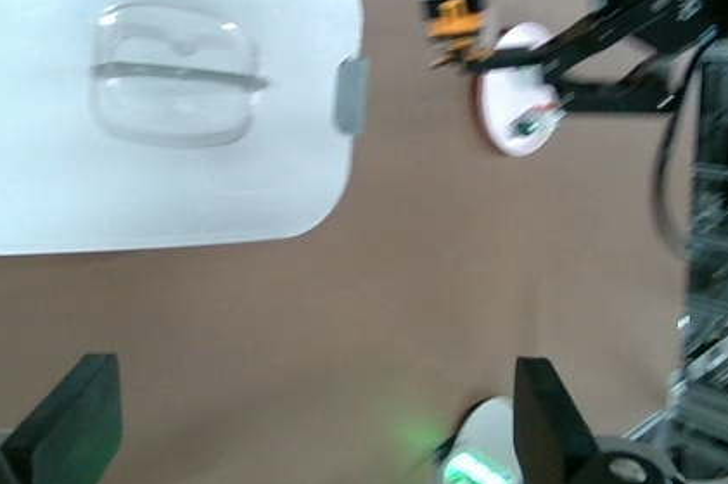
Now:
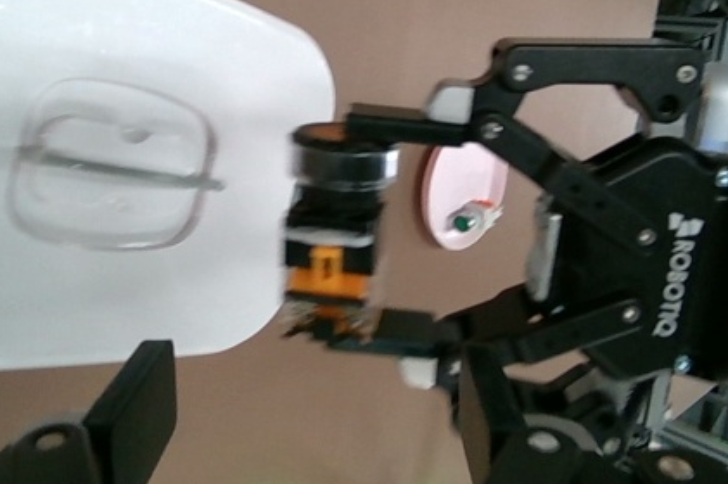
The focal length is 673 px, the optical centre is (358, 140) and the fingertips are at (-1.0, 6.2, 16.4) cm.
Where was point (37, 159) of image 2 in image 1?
[110, 71]
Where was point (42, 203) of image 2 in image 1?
[122, 110]
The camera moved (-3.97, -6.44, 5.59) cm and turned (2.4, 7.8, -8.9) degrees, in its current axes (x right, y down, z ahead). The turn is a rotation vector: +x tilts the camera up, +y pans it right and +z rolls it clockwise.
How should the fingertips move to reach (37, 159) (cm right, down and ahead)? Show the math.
Same point in image 1: (110, 71)
Lens distortion: small
Without the rotation = (110, 71) rotated by (-2.4, -7.8, 8.9) degrees = (14, 49)
Disparity in y = 49 - 159 = -110 px
Pixels from centre = 49 - 140 = -91 px
Depth = (focal length · move down - pixels from centre · move ahead) / disparity = (673 · (-6.44) - (-91) · 5.59) / (-110) = (-4334.12 - (-508.69)) / (-110) = -3825.43 / (-110) = 34.8 cm
Right of the camera ≈ -16.7 cm
Down from the camera ≈ 1.0 cm
From the fingertips = (right, down, depth) - fingertips = (-16.7, 1.0, 34.8) - (-1.0, 6.2, 16.4) = (-15.7, -5.2, 18.4) cm
Between the fingers? no
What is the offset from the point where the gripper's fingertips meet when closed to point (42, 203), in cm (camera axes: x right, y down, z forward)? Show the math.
Same point in image 1: (122, 110)
Lens distortion: small
Without the rotation = (122, 110) rotated by (-2.4, -7.8, 8.9) degrees = (20, 92)
Disparity in y = 92 - 203 = -111 px
Pixels from centre = 92 - 140 = -48 px
Depth = (focal length · move down - pixels from centre · move ahead) / disparity = (673 · (-6.44) - (-48) · 5.59) / (-111) = (-4334.12 - (-268.32)) / (-111) = -4065.8 / (-111) = 36.6 cm
Right of the camera = (x - centre x) · depth / focal length = (42 - 358) · 36.6 / 673 = -17.2 cm
Down from the camera = (y - centre y) · depth / focal length = (203 - 140) · 36.6 / 673 = 3.4 cm
From the fingertips = (right, down, depth) - fingertips = (-17.2, 3.4, 36.6) - (-1.0, 6.2, 16.4) = (-16.2, -2.8, 20.2) cm
Between the fingers? no
